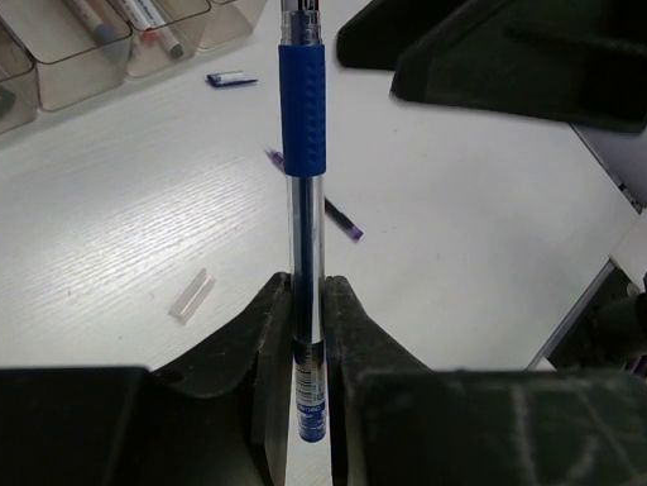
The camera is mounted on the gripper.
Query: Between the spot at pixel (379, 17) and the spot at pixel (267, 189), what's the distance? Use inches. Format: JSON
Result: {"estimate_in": 11.5}
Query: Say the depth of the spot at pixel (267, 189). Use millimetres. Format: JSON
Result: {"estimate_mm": 445}
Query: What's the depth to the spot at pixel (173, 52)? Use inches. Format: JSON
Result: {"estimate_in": 17.2}
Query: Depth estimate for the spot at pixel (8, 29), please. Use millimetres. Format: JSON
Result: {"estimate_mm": 334}
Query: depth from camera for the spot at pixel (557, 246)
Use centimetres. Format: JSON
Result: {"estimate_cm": 59.0}
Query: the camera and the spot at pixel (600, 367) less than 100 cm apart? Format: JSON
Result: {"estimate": true}
